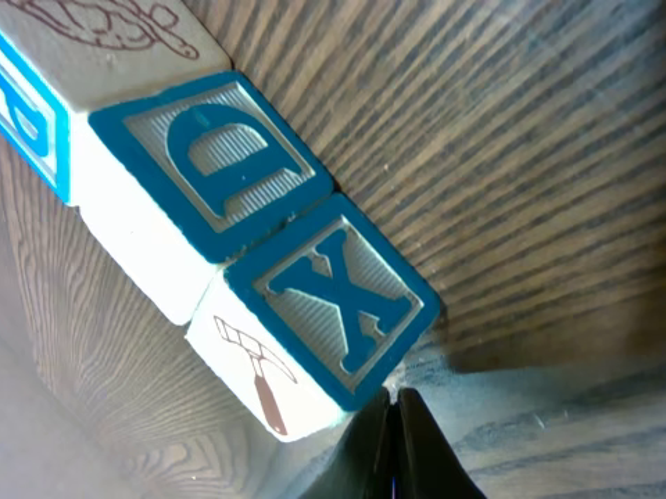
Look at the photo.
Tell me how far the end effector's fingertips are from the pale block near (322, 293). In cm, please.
It's 3.5 cm.
